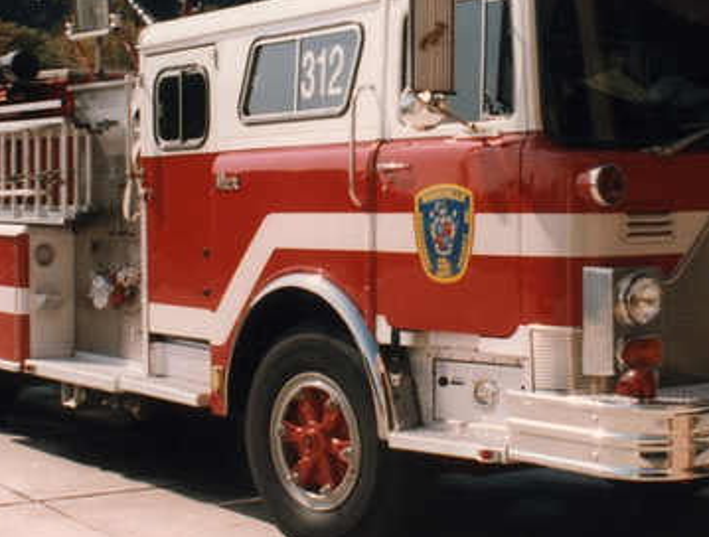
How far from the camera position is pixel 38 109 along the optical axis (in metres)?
9.11

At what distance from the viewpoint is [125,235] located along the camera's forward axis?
28.3 feet

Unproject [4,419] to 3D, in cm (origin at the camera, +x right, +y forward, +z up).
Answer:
(-257, 1033, -111)

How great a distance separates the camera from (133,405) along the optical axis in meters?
8.12

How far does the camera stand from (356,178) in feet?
20.4

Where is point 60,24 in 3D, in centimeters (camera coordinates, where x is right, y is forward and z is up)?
(-1426, 6697, 1183)

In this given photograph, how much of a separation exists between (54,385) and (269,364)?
5.91 meters

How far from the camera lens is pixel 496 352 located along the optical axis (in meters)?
5.53

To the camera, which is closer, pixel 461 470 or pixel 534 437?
pixel 534 437

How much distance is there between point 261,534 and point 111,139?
2942 mm

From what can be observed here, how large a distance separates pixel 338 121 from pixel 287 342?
42.0 inches

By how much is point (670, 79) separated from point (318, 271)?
1.85 m

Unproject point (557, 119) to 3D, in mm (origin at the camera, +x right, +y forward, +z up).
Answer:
(804, 5400, 589)

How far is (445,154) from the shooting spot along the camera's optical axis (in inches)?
227

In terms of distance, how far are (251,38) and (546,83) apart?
7.06 feet

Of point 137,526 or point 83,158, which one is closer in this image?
point 137,526

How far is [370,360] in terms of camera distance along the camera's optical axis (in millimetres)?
5977

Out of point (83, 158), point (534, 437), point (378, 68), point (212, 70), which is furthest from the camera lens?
point (83, 158)

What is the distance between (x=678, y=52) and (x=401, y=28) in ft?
4.01

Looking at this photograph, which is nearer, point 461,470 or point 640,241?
point 640,241

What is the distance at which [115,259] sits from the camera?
8739 mm

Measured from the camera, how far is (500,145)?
216 inches

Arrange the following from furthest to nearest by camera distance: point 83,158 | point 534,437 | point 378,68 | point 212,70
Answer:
point 83,158 > point 212,70 > point 378,68 > point 534,437
